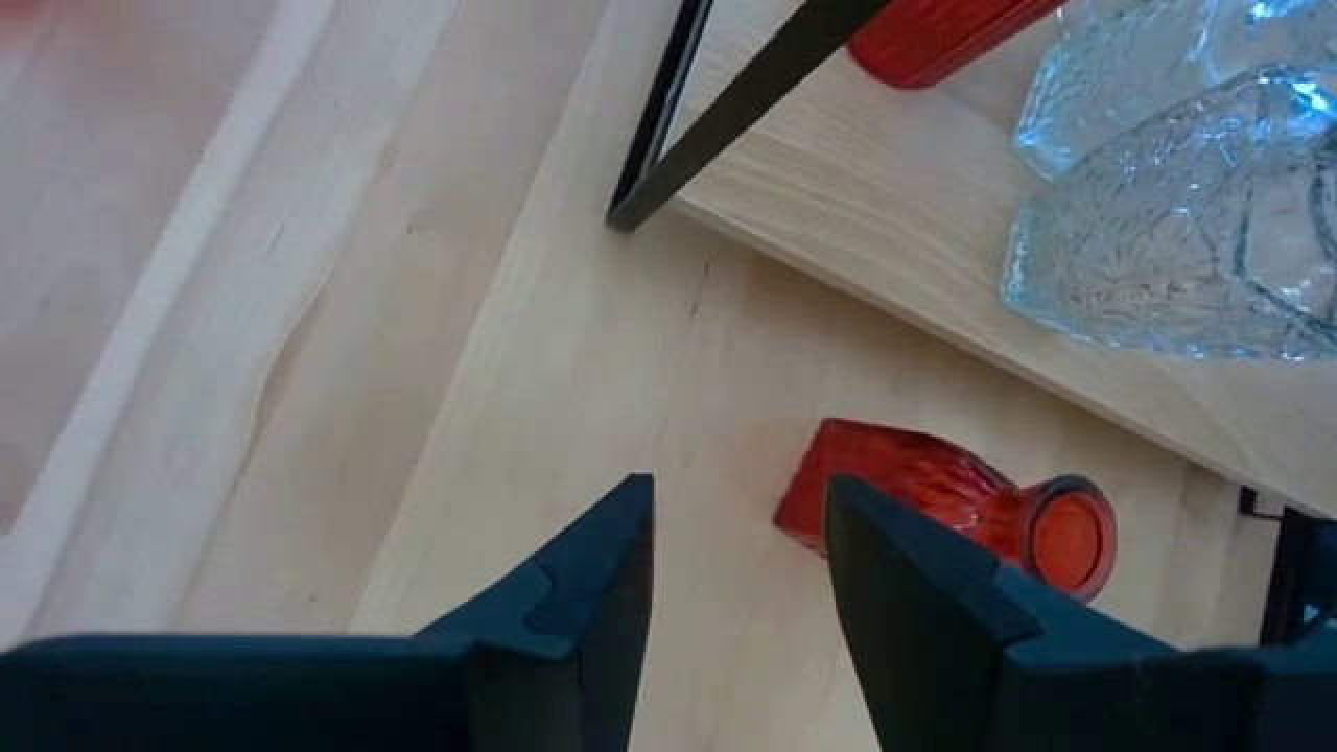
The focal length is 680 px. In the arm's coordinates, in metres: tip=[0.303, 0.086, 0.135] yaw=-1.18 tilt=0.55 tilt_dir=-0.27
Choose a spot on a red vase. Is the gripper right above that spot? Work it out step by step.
Red vase: pixel (1041, 523)
Going straight down, the gripper lands at: (562, 465)
Error right in the image ≈ 0.112 m
Error up in the image ≈ -0.014 m
Image right, in the arm's axes = (cos(yaw), sin(yaw)) = (cos(-1.18), sin(-1.18)) = (0.381, -0.925)
Image up, in the arm's axes = (-sin(yaw), cos(yaw)) = (0.925, 0.381)
Move = error right × image right + error up × image up = 0.112 × (0.381, -0.925) + (-0.014) × (0.925, 0.381) = (0.030, -0.109) m
Goal = tip + move = (0.303, 0.086) + (0.030, -0.109) = (0.333, -0.023) m
Length of the move = √(0.030² + (-0.109)²) = 0.113 m
Lined up (within 0.02 m)? 0.113 ≥ 0.02, so no
